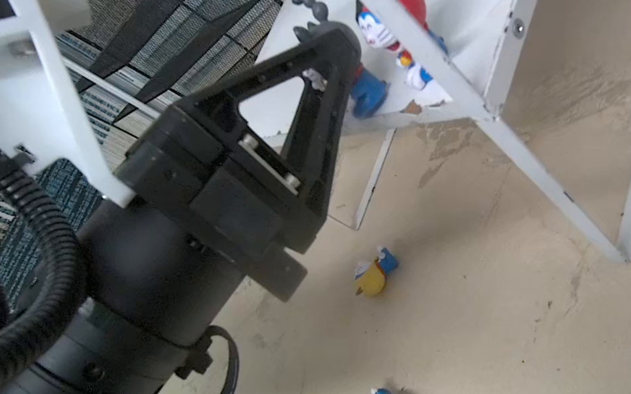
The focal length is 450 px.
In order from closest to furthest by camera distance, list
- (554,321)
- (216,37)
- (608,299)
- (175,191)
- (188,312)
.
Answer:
(175,191), (188,312), (608,299), (554,321), (216,37)

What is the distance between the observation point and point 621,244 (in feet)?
0.81

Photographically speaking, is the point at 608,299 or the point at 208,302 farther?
the point at 608,299

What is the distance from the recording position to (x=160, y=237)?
0.17 metres

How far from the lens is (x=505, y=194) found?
0.34m

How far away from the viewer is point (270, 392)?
48.4cm

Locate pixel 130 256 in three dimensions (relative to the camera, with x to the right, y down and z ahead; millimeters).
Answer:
(-59, 19, 165)

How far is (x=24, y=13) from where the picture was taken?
0.522 ft

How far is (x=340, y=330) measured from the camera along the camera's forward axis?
435 millimetres

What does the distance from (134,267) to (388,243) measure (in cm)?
30.2

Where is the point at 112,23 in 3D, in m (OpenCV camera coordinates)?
(-0.281, -0.233, 0.742)

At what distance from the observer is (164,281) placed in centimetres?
16.5

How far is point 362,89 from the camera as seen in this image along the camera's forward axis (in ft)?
0.79

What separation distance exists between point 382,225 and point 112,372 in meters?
0.32

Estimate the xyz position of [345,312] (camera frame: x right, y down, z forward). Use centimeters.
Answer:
(3.2, 10.7, 44.3)

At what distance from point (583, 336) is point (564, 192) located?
10.4 cm

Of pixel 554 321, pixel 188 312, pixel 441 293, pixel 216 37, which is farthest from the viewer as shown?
pixel 216 37

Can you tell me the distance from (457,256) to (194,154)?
25.8 cm

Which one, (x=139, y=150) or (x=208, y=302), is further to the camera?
(x=208, y=302)

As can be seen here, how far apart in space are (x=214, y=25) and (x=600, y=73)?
0.62 meters

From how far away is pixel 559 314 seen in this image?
0.866 ft

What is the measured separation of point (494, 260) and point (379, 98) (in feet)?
0.55
